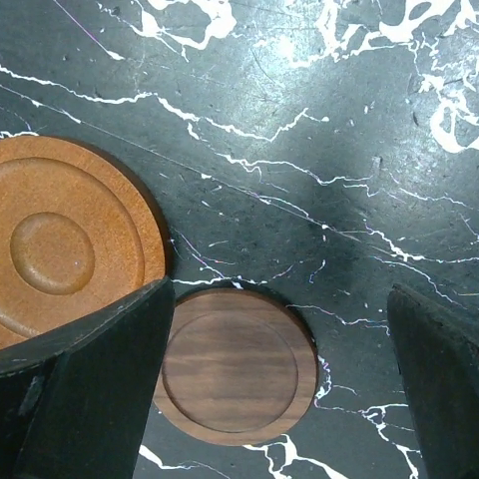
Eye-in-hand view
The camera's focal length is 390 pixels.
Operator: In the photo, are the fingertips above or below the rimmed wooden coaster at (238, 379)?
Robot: above
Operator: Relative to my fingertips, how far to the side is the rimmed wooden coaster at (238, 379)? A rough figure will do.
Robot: left by 2 cm
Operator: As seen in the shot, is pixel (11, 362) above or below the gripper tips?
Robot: below
